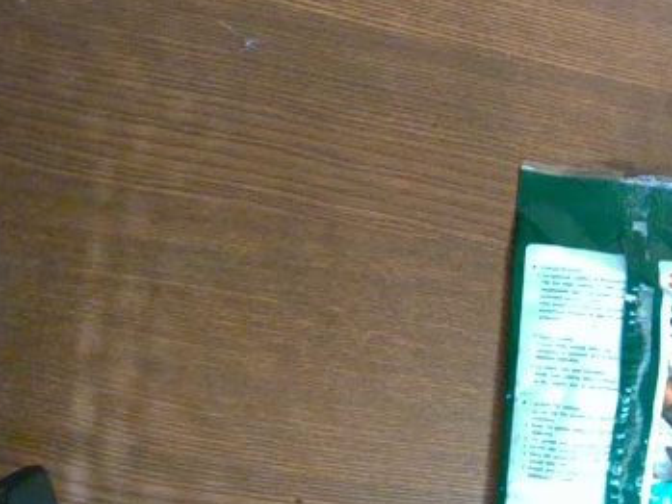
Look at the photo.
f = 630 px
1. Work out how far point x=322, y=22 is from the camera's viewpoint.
33.3cm
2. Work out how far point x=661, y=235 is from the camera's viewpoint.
31.9cm
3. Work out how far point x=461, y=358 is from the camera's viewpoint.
32.1cm
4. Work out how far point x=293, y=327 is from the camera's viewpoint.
31.9cm
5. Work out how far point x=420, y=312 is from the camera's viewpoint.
32.2cm
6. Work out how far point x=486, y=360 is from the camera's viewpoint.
32.2cm
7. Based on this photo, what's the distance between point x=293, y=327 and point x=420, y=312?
6.6cm
